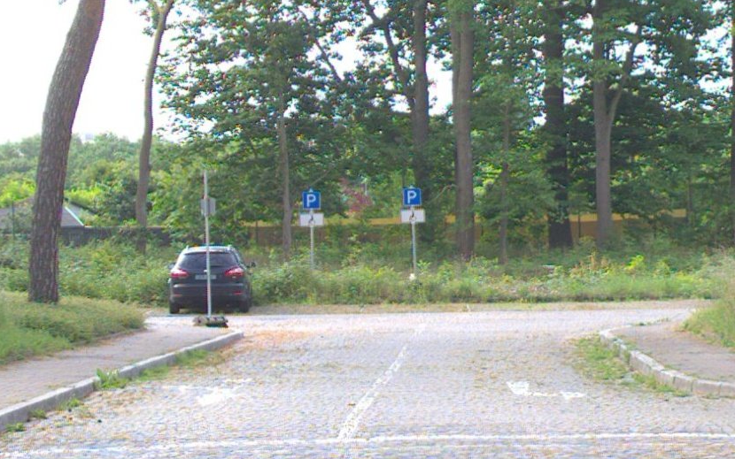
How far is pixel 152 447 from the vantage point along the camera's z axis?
23427 millimetres

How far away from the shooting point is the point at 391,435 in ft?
78.4

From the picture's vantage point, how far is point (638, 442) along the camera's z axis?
22384mm

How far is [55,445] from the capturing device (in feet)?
78.9

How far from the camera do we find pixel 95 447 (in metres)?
24.0

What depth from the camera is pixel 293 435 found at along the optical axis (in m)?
24.0
